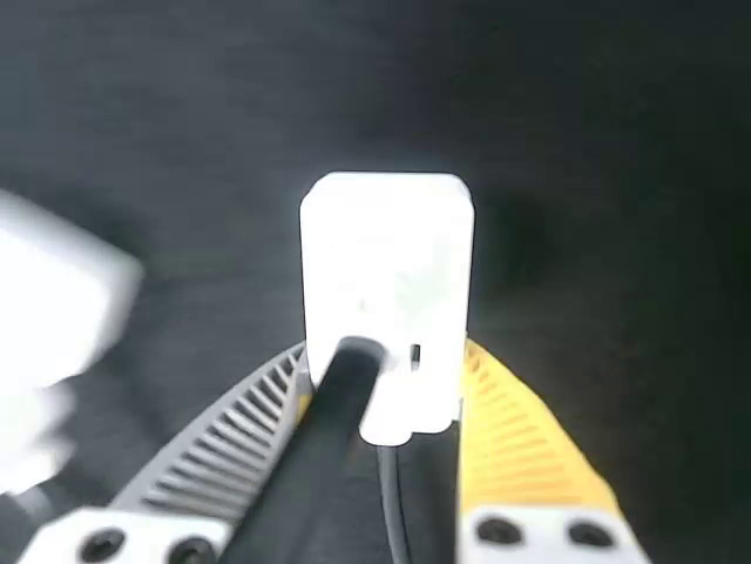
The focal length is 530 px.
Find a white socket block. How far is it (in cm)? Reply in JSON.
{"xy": [387, 235], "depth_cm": 10.0}
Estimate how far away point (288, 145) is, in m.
0.128
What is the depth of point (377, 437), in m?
0.118
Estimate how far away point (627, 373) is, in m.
0.147
